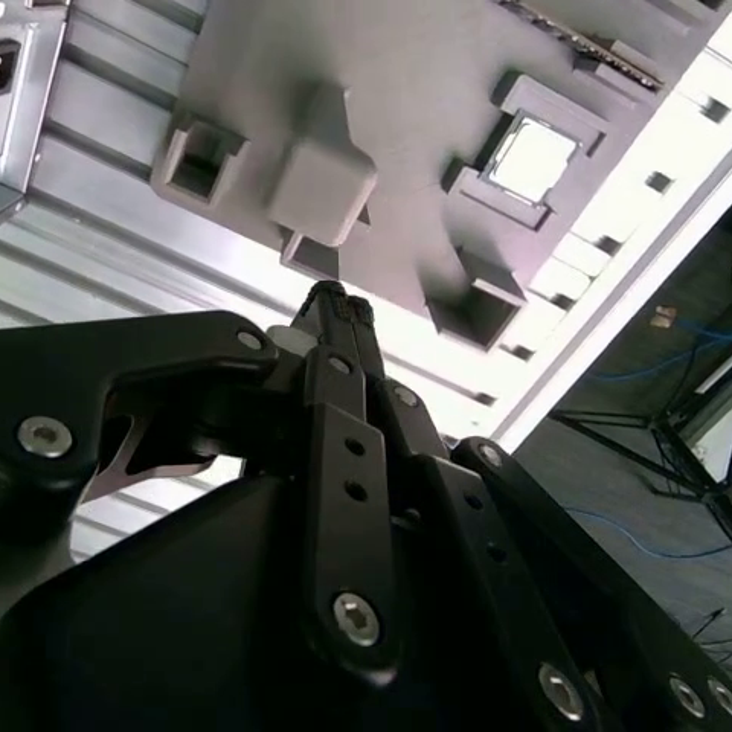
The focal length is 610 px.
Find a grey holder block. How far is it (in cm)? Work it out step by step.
Position in the image: (481, 316)
Edges: (454, 334), (499, 267)
Apparent size = √((499 − 454)² + (334 − 267)²) = 81 px
True size ≈ 4.4 cm
Depth = focal length × true size ÷ apparent size = 610 × 4.4 ÷ 81 = 33.1 cm
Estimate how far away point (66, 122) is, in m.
0.32
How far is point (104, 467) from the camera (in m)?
0.10
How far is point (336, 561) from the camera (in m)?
0.07
